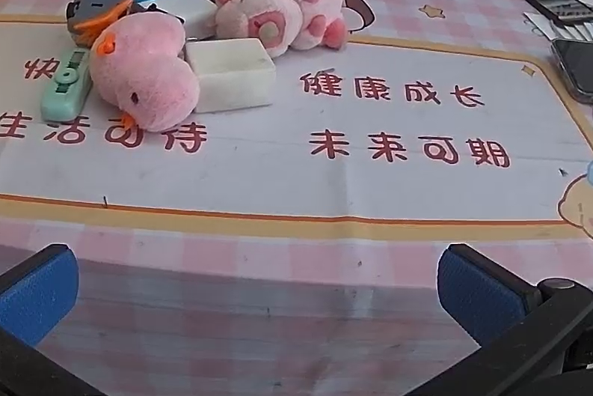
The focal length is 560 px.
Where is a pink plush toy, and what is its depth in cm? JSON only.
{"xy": [140, 73], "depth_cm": 31.6}
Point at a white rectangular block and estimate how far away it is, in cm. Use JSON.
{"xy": [235, 69], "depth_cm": 35.1}
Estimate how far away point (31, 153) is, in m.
0.31
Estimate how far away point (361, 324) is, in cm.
27.7
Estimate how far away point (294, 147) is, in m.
0.34
